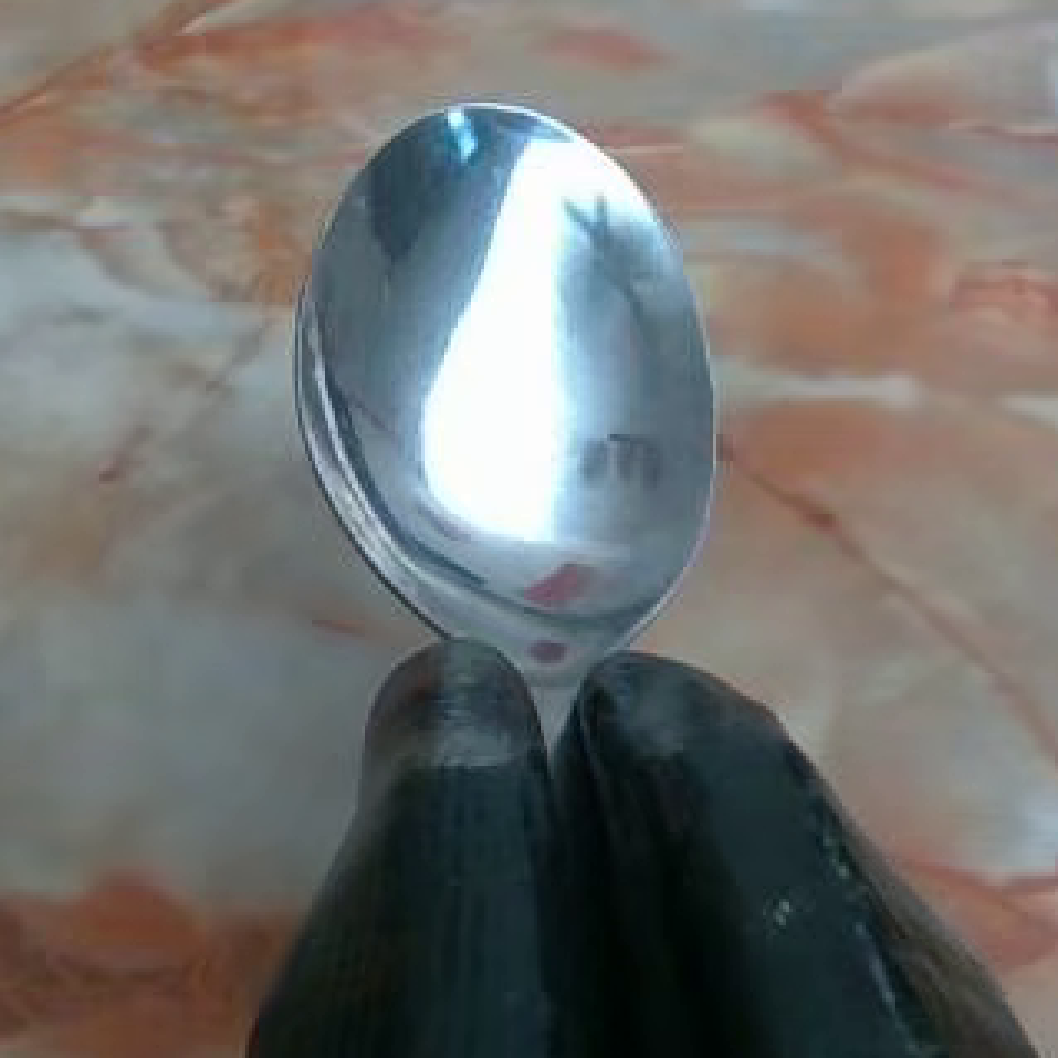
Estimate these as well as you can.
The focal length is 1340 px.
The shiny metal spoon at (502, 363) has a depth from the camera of 13 centimetres.
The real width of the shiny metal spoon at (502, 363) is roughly 5 centimetres.
